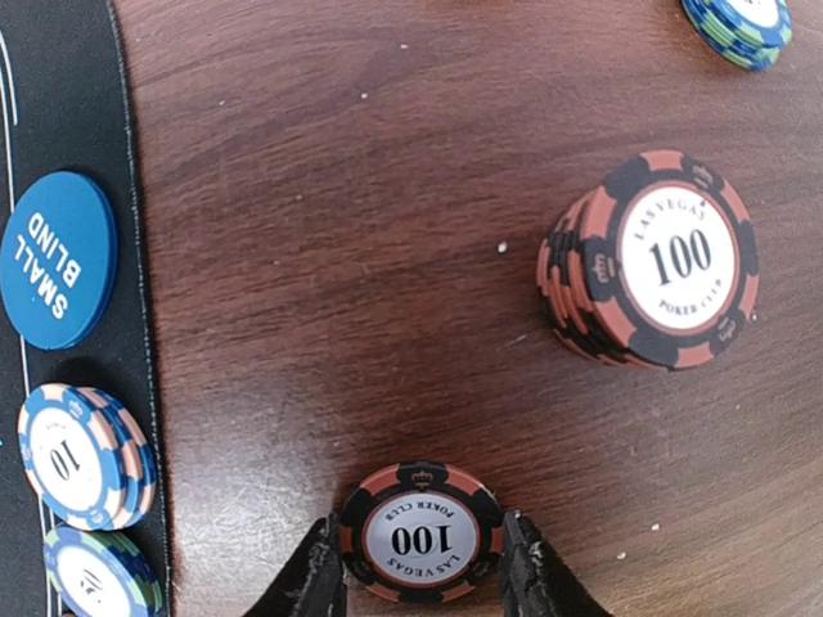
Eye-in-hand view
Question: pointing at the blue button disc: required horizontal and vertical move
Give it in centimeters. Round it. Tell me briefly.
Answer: Just 10 cm to the left and 6 cm up.

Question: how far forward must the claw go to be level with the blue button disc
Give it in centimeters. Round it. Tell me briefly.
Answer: Estimated 2 cm.

